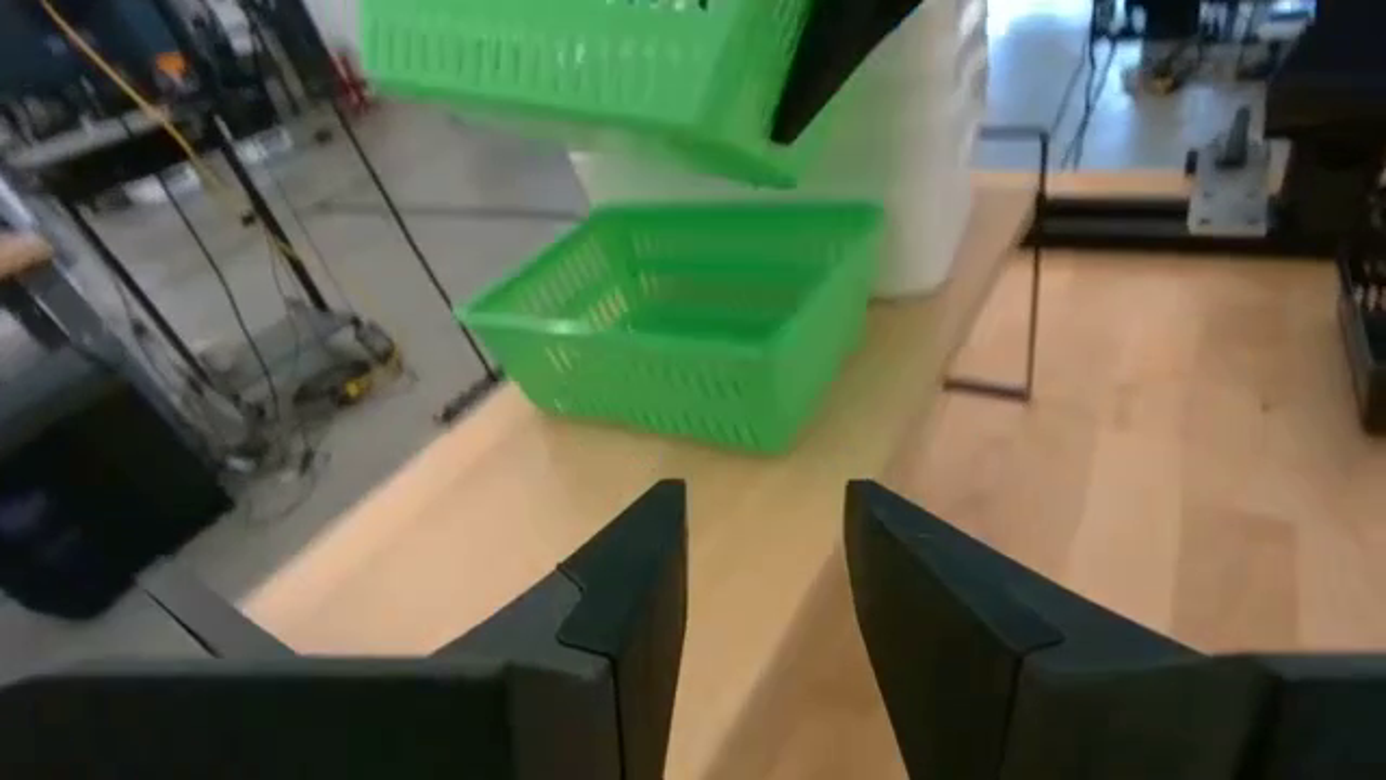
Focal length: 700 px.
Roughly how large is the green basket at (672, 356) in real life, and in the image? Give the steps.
True size: about 15.9 cm
Edge pixels: (471, 328), (860, 328)
Size in pixels = 860 - 471 = 389 px
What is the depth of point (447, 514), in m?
0.277
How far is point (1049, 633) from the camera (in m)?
0.060
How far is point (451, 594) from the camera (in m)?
0.241
